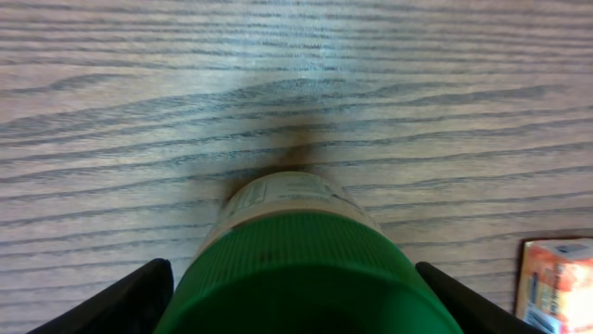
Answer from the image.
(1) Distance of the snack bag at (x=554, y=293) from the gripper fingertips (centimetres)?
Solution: roughly 11.5 cm
